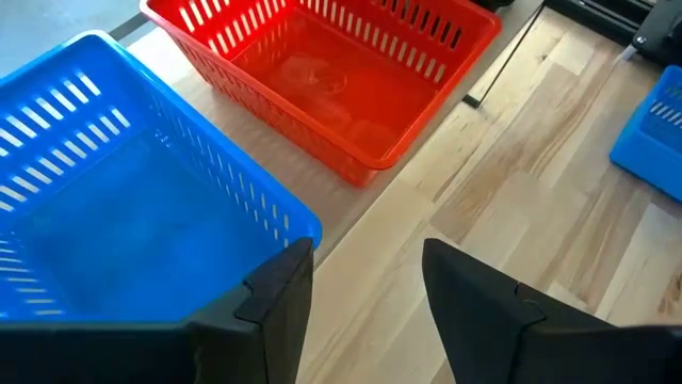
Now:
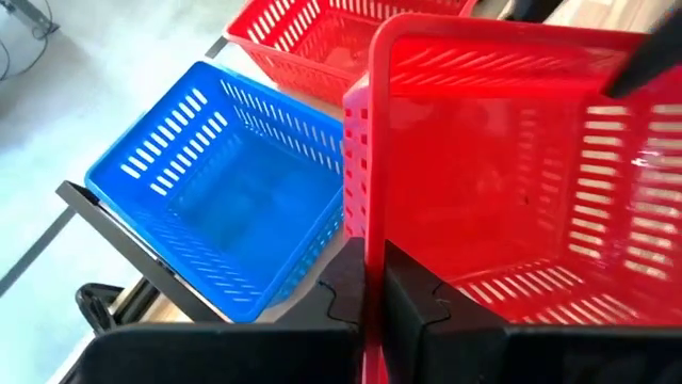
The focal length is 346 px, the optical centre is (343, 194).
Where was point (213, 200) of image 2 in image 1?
[87, 229]
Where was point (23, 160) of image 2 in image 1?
out of view
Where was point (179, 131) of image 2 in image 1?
[47, 127]
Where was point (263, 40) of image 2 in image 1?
[200, 24]
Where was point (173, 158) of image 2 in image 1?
[33, 162]
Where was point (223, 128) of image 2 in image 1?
[122, 130]
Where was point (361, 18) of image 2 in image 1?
[333, 28]
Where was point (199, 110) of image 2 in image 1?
[86, 102]
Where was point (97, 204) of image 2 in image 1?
out of view
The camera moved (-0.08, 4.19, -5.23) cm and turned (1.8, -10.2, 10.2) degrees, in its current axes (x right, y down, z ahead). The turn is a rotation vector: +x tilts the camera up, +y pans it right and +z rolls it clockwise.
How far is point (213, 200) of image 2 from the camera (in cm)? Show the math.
Same point in image 1: (87, 229)
Lens distortion: small
Corrected for the turn = (87, 229) rotated by (-1.8, 10.2, -10.2) degrees = (180, 271)
Disparity in y = 271 - 200 = 71 px
Pixels from centre = 271 - 194 = 77 px
Depth = (focal length · move down - pixels from centre · move ahead) / disparity = (346 · 4.19 - 77 · (-5.23)) / 71 = (1449.74 - (-402.71)) / 71 = 1852.45 / 71 = 26.1 cm
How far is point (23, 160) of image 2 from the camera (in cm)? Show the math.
Same point in image 1: out of view, so can't triangulate
Estimated depth ≈ 181.9 cm
